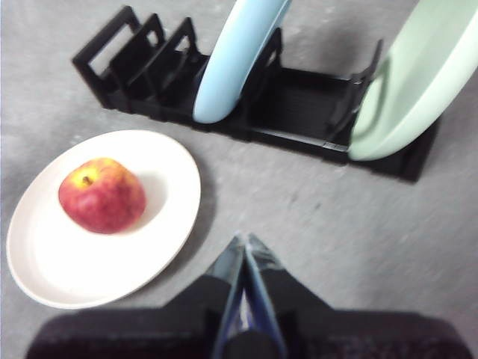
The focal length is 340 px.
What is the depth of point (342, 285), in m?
0.284
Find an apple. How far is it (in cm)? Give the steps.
Position in the image: (101, 196)
Endpoints: (75, 169), (131, 224)
Size in pixels = √((131 − 75)² + (224 − 169)²) = 78 px
True size ≈ 7.3 cm
Distance = focal length × true size ÷ size in pixels = 340 × 7.3 ÷ 78 = 31.8 cm
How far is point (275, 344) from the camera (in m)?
0.075
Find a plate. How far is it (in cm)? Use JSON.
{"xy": [69, 267], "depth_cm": 32.5}
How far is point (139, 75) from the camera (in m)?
0.442
